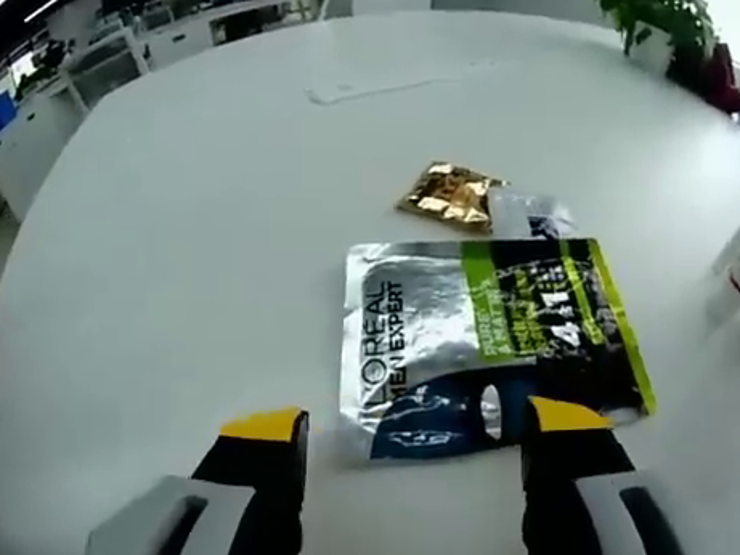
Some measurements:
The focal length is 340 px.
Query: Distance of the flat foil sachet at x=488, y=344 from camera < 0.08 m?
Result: No.
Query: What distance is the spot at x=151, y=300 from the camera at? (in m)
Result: 0.188 m.
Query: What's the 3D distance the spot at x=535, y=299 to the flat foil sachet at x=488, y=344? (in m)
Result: 0.040 m.
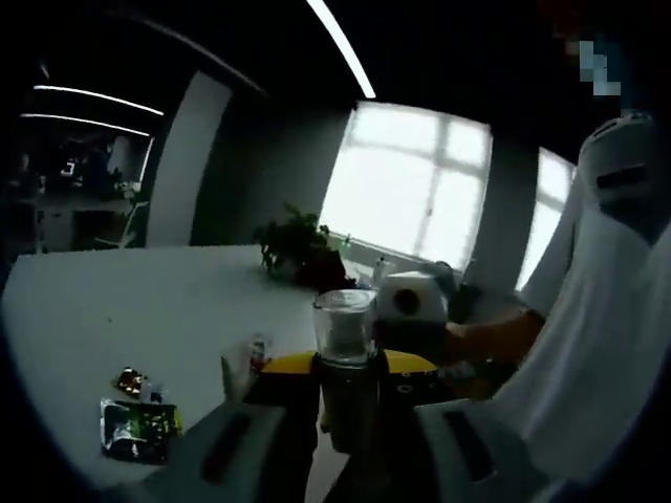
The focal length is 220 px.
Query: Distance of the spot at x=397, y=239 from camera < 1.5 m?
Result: No.
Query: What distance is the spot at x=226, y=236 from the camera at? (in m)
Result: 2.866 m.
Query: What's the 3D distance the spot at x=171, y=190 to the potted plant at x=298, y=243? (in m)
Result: 2.353 m.
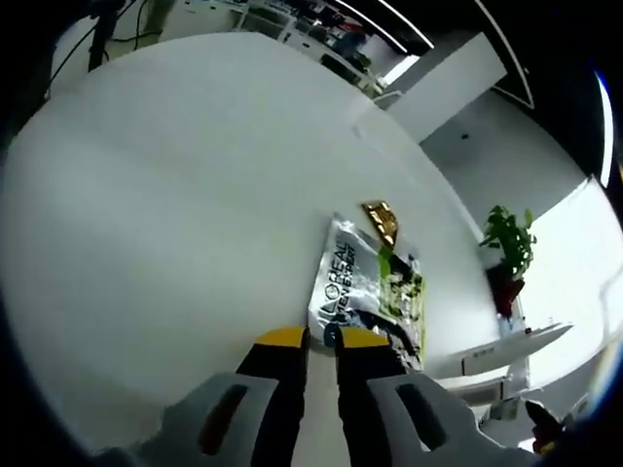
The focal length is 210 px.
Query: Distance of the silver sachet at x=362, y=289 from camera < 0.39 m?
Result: Yes.
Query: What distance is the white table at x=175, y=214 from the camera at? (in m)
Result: 0.107 m.
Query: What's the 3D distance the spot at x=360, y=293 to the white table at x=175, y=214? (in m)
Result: 0.149 m.
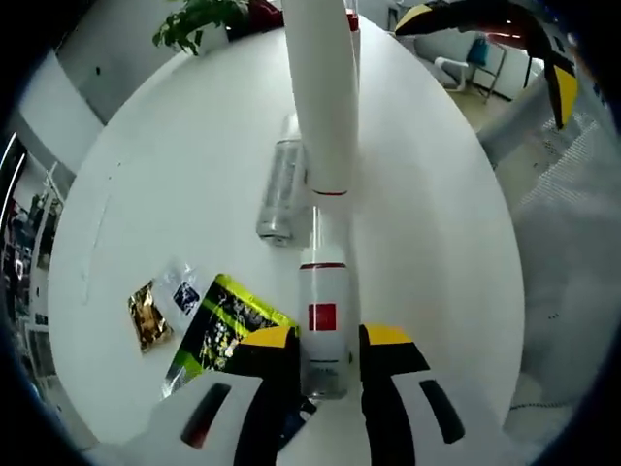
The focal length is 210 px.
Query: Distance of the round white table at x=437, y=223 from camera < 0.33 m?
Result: Yes.
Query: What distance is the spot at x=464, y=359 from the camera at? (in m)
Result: 0.106 m.
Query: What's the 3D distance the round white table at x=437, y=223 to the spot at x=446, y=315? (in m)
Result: 0.074 m.
